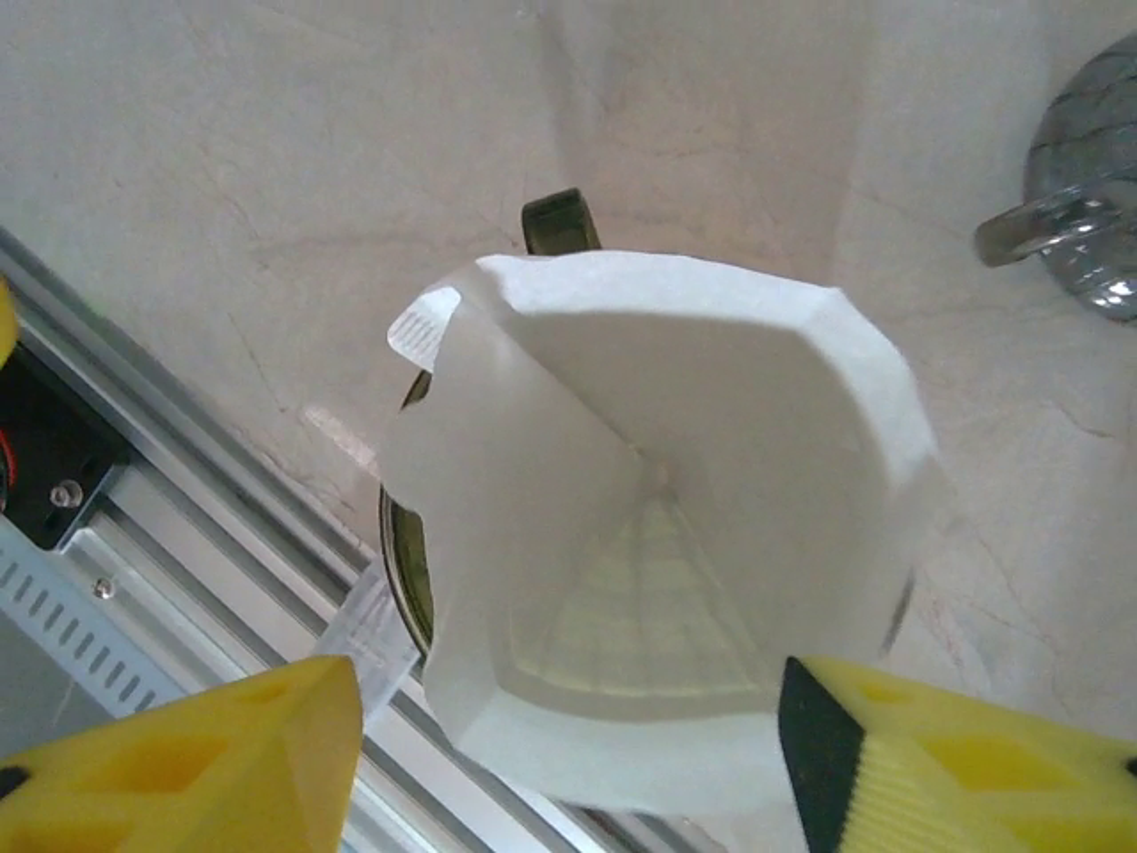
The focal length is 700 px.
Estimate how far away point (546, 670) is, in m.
0.151
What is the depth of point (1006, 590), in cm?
28.0
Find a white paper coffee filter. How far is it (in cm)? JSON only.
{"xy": [658, 516], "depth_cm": 19.7}
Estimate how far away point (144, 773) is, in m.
0.070
